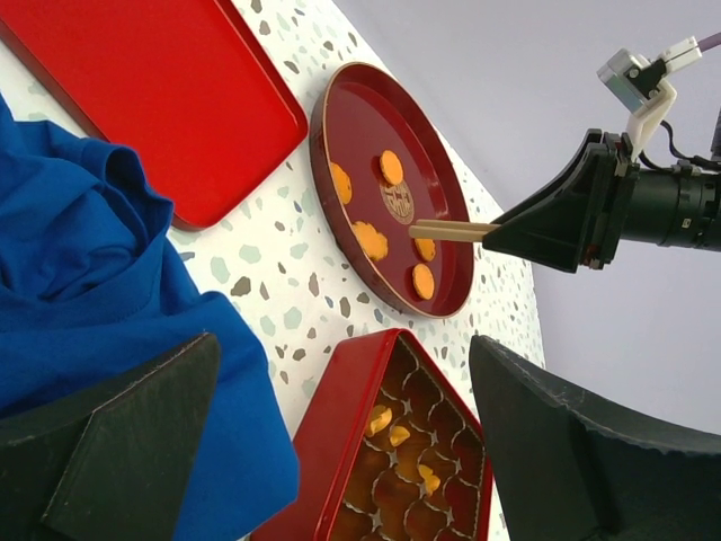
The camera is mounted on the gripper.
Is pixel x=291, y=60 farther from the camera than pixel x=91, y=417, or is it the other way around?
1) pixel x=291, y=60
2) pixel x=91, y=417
1)
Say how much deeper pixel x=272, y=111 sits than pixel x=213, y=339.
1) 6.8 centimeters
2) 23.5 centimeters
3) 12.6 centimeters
2)
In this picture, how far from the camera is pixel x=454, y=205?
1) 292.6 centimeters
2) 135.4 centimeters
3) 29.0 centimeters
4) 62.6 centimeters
4)
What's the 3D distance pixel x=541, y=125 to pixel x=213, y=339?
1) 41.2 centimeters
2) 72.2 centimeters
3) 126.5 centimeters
2)
